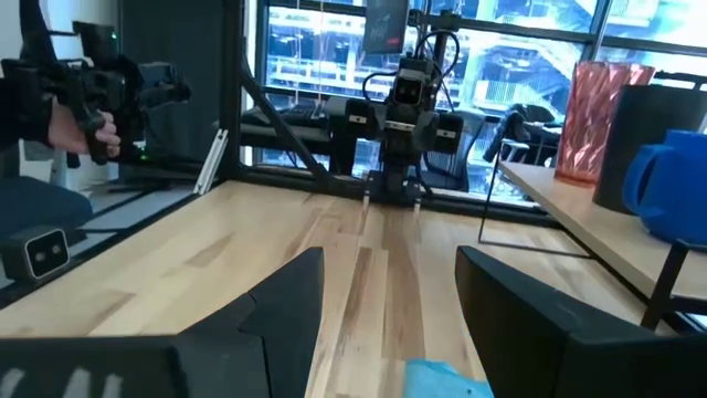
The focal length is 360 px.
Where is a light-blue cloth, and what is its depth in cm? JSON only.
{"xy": [433, 379], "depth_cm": 30.4}
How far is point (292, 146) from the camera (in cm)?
76.0
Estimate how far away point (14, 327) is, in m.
0.316
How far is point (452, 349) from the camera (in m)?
0.363
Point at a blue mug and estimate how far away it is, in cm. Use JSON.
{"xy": [671, 206], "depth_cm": 29.6}
